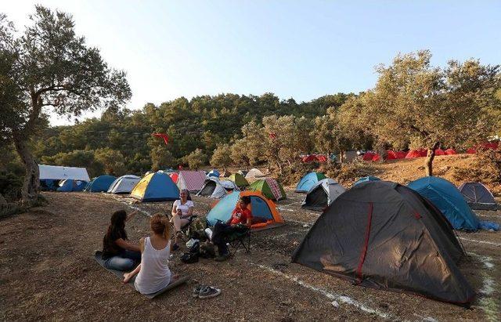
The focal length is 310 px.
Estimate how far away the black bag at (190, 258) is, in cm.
639.8
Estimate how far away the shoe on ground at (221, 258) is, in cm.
651.8
